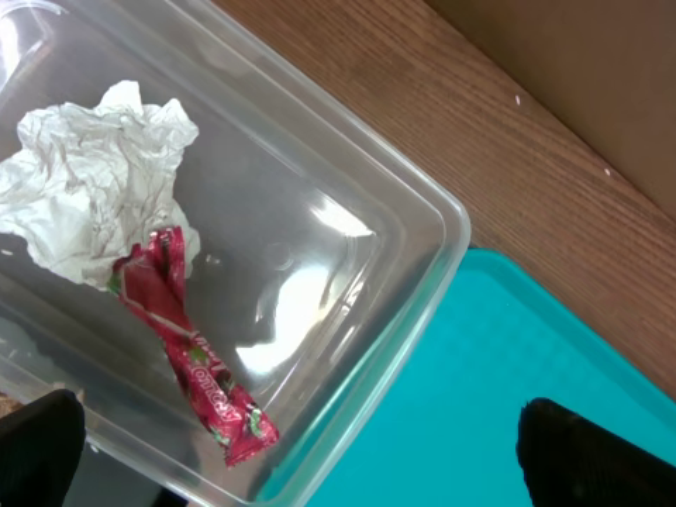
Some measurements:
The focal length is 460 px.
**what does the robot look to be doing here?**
probably sorting or clearing up trash

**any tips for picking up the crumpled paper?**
pinch it gently, it may tear

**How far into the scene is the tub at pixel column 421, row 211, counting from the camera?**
The depth is 248 millimetres.

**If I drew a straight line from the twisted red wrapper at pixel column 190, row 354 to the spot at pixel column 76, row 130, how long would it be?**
About 142 millimetres, straight-line.

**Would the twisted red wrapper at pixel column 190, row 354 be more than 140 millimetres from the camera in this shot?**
yes

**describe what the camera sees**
A clear plastic container holding crumpled white paper and a shiny red wrapper sits by a turquoise plastic item on a wood-grain surface, with dark gripper fingers at the lower edges.

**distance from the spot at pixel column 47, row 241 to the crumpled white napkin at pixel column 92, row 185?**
Roughly 40 millimetres in a straight line.

